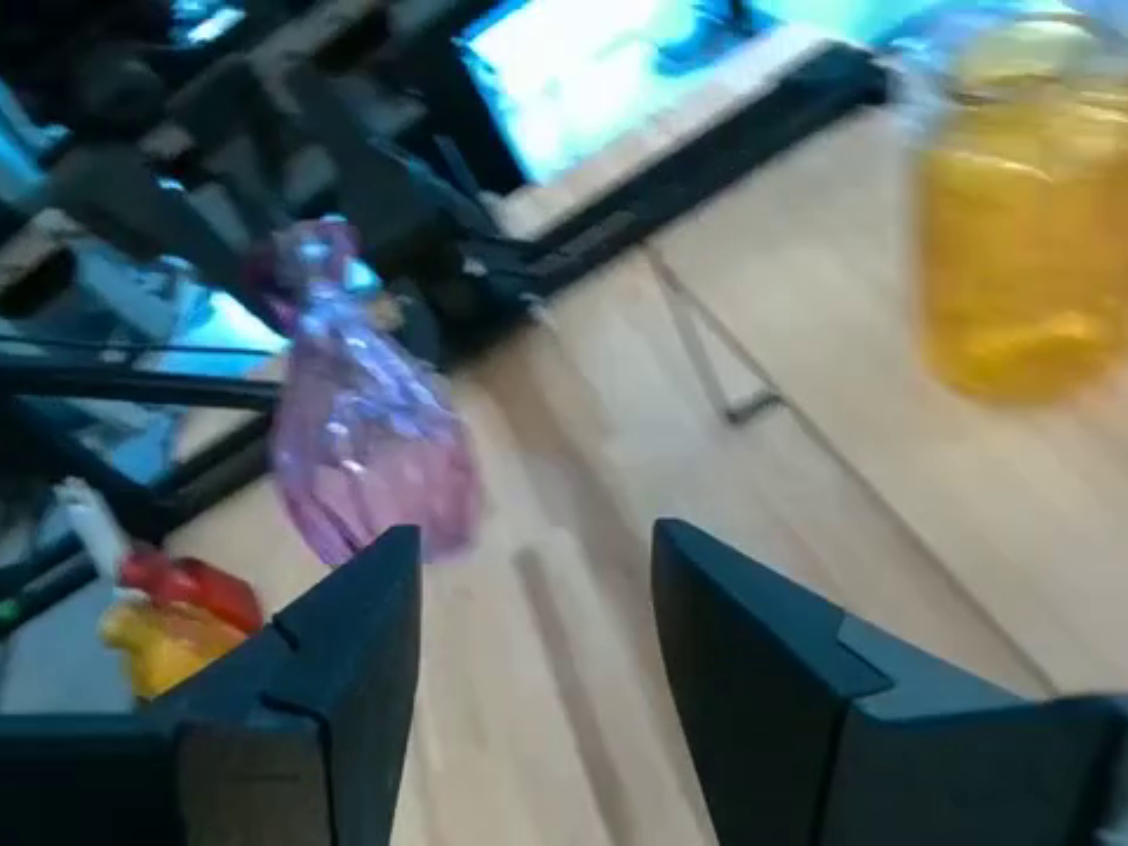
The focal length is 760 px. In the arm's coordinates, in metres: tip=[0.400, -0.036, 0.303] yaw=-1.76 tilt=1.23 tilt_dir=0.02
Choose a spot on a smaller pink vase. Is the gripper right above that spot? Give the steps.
Smaller pink vase: pixel (374, 468)
Spot straight below the gripper: below the image
Offset right in the image ≈ -0.074 m
Offset up in the image ≈ 0.094 m
Image right, in the arm's axes = (cos(yaw), sin(yaw)) = (cos(-1.76), sin(-1.76)) = (-0.188, -0.982)
Image up, in the arm's axes = (-sin(yaw), cos(yaw)) = (0.982, -0.188)
Move = offset right × image right + offset up × image up = -0.074 × (-0.188, -0.982) + 0.094 × (0.982, -0.188) = (0.106, 0.055) m
Target = tip + move = (0.400, -0.036) + (0.106, 0.055) = (0.506, 0.019) m
Distance to move = √(0.106² + 0.055²) = 0.119 m
Lined up (within 0.02 m)? 0.119 ≥ 0.02, so no
